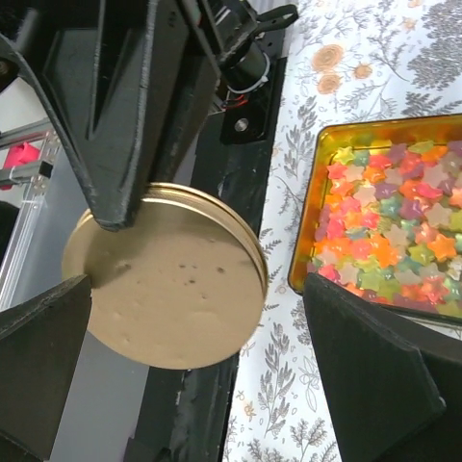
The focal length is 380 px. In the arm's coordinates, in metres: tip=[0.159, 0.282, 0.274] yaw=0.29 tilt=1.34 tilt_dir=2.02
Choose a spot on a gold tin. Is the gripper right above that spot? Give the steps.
Gold tin: pixel (179, 279)
Where the gripper would land: (197, 283)
Error right in the image: about -0.001 m
Error up in the image: about -0.001 m
Image right, in the arm's axes = (cos(yaw), sin(yaw)) = (cos(0.29), sin(0.29)) = (0.958, 0.286)
Image up, in the arm's axes = (-sin(yaw), cos(yaw)) = (-0.286, 0.958)
Move = error right * image right + error up * image up = -0.001 * (0.958, 0.286) + (-0.001) * (-0.286, 0.958) = (-0.001, -0.001) m
New position = tip + move = (0.159, 0.282) + (-0.001, -0.001) = (0.158, 0.281) m
Length of the move = sqrt((-0.001)^2 + (-0.001)^2) = 0.001 m
Lined up (within 0.02 m)? 0.001 < 0.02, so yes
